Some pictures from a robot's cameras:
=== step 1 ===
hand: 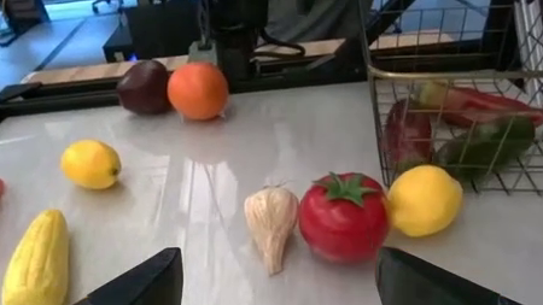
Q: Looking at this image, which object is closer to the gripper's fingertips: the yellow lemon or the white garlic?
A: the white garlic
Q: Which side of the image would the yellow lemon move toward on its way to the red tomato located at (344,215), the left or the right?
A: left
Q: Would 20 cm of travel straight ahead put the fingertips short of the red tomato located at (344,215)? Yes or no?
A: no
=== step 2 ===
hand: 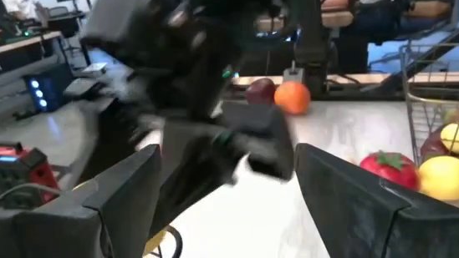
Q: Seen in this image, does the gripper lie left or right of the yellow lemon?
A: left
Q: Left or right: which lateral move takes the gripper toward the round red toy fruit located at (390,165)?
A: right
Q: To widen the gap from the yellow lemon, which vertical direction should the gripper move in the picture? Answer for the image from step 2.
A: up
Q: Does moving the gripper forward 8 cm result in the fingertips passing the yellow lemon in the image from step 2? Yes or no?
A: no
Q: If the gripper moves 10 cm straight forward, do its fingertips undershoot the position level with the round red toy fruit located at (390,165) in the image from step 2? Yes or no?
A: yes
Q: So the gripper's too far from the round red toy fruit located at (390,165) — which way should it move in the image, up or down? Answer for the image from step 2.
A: down
